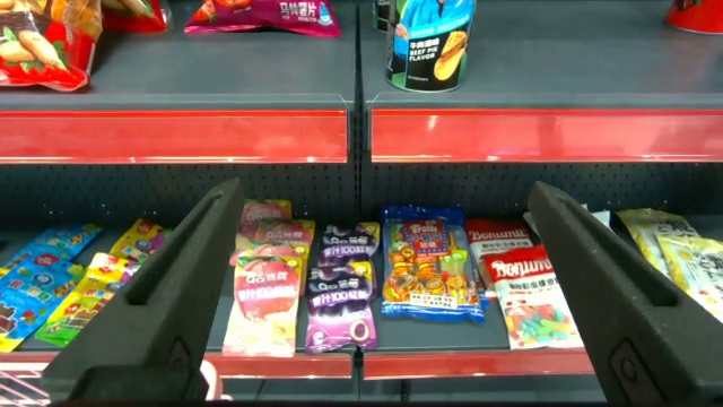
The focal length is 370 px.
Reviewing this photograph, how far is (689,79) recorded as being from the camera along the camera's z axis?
0.296m

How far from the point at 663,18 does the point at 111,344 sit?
0.597 m

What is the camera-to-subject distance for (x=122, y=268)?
2.150 ft

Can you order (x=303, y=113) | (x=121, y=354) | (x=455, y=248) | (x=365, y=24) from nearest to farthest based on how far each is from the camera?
(x=121, y=354), (x=303, y=113), (x=365, y=24), (x=455, y=248)

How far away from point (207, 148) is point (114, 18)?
0.835 feet

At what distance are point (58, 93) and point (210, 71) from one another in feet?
0.385

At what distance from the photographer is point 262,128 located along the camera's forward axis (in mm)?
274

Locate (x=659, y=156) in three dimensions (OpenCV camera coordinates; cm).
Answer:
(22.8, -4.2, 28.1)

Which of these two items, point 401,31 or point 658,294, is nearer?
point 658,294

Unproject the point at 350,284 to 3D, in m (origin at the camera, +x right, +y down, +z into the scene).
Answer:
(-0.019, 0.125, 0.630)

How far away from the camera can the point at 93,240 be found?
718 mm

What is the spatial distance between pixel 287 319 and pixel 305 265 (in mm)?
102

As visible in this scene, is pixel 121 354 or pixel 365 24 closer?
pixel 121 354

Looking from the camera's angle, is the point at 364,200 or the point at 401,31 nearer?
the point at 401,31

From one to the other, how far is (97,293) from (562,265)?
73.6 cm

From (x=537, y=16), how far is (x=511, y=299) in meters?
0.412

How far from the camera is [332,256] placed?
67.1 cm

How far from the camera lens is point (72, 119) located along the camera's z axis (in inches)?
10.86

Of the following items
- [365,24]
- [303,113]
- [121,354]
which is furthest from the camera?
[365,24]

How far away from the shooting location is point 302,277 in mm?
628

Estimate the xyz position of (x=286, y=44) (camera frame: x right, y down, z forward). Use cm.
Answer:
(-7.7, -17.0, 37.5)

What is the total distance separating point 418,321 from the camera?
0.591 meters

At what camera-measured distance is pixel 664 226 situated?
0.733m
